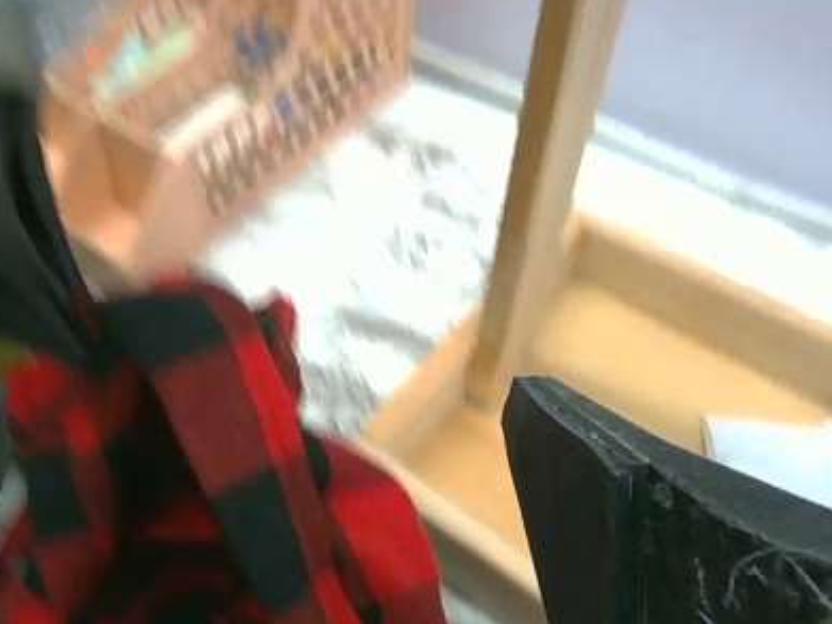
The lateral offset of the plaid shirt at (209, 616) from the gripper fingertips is 3 cm left.
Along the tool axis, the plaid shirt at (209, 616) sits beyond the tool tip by 4 cm.
